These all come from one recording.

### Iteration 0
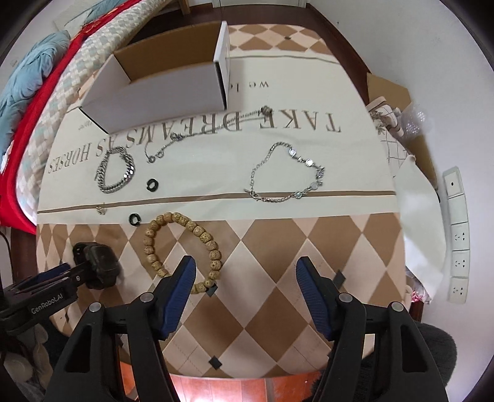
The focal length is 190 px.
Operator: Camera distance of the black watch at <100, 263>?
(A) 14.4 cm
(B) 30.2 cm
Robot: (A)
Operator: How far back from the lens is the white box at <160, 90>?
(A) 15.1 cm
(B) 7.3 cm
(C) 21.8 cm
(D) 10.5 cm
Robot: (A)

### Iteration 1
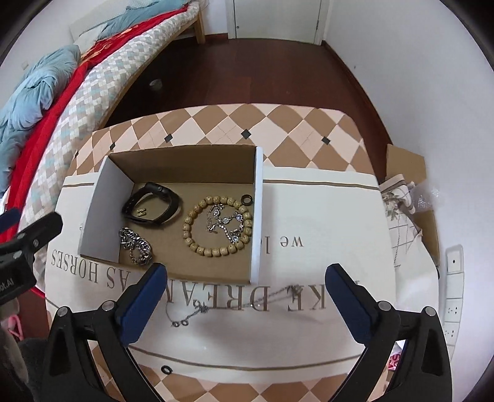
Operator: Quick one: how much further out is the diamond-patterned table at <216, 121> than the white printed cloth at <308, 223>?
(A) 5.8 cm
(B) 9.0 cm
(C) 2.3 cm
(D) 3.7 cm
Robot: (A)
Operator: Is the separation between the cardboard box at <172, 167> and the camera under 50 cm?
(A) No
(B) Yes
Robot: (B)
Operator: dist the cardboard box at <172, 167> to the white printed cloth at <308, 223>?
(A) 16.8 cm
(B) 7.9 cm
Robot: (A)

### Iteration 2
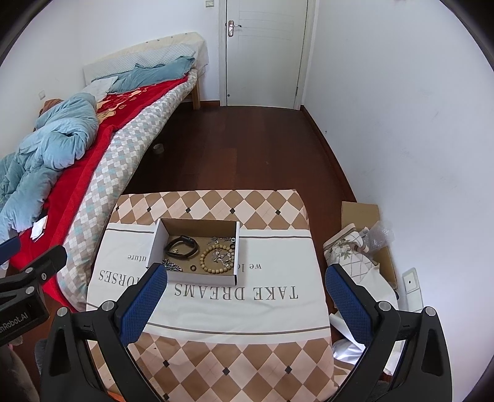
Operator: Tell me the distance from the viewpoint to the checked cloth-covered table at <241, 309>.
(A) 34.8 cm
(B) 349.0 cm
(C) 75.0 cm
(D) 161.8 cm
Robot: (A)
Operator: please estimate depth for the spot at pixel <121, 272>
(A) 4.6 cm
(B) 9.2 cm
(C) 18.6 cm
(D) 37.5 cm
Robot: (D)
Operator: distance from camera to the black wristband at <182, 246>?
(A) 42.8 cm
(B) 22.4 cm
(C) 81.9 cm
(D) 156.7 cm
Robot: (A)
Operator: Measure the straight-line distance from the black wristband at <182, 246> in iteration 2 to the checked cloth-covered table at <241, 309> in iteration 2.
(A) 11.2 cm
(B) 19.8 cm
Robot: (B)
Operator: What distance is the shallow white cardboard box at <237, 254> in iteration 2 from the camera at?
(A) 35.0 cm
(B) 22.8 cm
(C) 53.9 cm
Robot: (A)
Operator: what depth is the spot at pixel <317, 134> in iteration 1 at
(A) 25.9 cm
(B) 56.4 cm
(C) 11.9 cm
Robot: (A)
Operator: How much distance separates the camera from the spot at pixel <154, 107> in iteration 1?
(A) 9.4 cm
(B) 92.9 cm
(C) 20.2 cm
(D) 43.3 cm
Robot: (B)
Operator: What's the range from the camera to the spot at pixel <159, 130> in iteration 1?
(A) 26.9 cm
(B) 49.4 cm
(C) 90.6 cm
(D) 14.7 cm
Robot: (A)
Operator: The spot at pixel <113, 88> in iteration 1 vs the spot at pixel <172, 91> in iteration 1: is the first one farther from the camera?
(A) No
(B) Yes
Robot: (A)
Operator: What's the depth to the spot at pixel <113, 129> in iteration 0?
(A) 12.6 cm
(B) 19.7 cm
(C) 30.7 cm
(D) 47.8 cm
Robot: (B)
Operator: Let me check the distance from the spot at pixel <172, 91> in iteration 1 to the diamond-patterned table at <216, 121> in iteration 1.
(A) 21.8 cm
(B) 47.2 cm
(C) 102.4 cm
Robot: (C)
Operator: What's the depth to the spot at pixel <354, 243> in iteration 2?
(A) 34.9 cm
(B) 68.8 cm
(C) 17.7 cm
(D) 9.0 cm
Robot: (B)
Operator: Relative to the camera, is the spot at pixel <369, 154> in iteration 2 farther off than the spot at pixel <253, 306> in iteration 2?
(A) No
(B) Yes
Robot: (B)
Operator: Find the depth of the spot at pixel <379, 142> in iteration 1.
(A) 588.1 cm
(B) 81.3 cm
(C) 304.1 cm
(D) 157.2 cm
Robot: (B)
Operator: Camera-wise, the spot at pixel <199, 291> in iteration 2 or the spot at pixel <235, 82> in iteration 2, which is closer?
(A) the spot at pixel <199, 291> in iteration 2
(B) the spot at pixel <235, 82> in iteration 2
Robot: (A)
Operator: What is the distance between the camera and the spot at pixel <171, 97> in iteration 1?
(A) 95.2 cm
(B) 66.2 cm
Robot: (A)
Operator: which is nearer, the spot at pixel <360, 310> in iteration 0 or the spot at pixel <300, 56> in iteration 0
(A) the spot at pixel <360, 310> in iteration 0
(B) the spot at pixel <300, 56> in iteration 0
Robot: (A)
